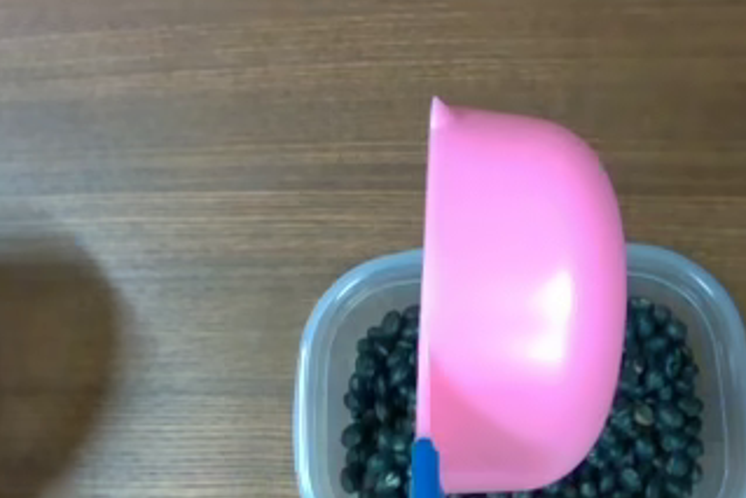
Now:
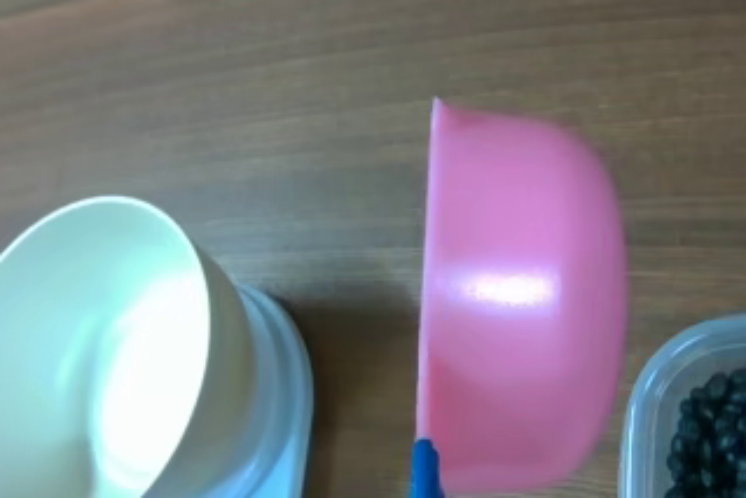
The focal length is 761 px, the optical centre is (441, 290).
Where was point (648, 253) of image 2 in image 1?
[333, 197]
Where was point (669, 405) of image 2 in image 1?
[343, 345]
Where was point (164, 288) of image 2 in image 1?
out of view
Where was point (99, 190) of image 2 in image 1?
out of view
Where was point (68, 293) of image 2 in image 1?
out of view
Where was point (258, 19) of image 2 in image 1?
out of view
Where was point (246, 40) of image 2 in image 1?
out of view
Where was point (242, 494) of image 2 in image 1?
out of view
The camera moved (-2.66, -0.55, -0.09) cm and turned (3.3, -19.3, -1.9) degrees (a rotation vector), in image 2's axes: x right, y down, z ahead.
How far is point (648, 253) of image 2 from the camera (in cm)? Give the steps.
Match in image 1: (333, 197)
Lens distortion: small
With the camera's turn undone = (333, 197) rotated by (-3.3, 19.3, 1.9) degrees = (594, 242)
Shift in x = 594 - 648 = -54 px
Pixels from centre = 594 - 441 = 153 px
Depth = (focal length * move right - pixels from centre * move ahead) / shift = (761 * (-2.66) - 153 * (-0.09)) / (-54) = (-2024.26 - (-13.77)) / (-54) = -2010.49 / (-54) = 37.2 cm
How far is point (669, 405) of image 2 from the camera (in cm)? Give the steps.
Match in image 1: (343, 345)
Lens distortion: small
With the camera's turn undone = (343, 345) rotated by (-3.3, 19.3, 1.9) degrees = (600, 392)
Shift in x = 600 - 669 = -69 px
Pixels from centre = 600 - 441 = 159 px
Depth = (focal length * move right - pixels from centre * move ahead) / shift = (761 * (-2.66) - 159 * (-0.09)) / (-69) = (-2024.26 - (-14.31)) / (-69) = -2009.95 / (-69) = 29.1 cm
